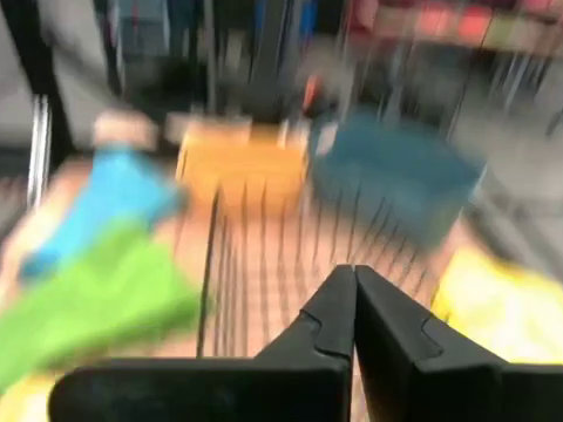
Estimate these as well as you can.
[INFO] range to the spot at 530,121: 308 centimetres
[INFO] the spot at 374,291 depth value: 8 centimetres
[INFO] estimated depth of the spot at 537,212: 203 centimetres
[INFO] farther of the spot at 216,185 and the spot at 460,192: the spot at 216,185
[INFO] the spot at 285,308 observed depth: 47 centimetres
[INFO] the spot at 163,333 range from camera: 44 centimetres
